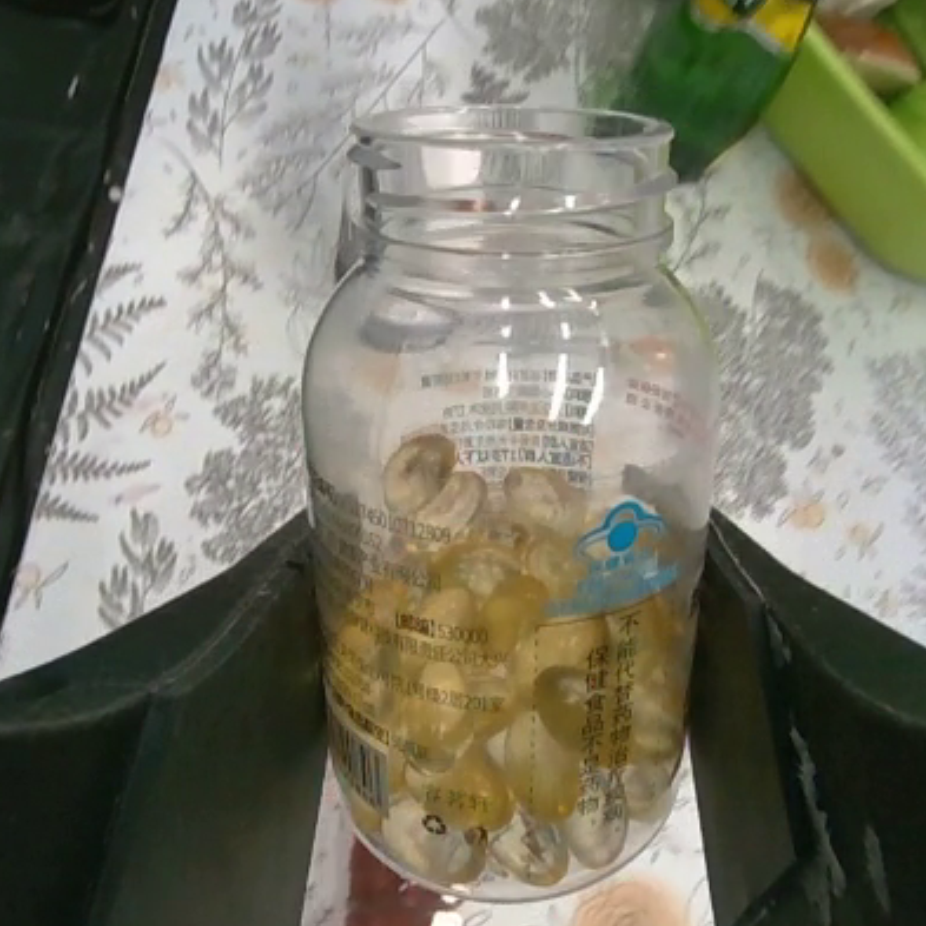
**Question:** What's the forward offset of the Perrier bottle near (717, 50) from the fingertips along the tool axis? Give it in centimetres.
**Answer:** 29.1

**Question:** is the gripper right of the Perrier bottle near (717, 50)
**Answer:** no

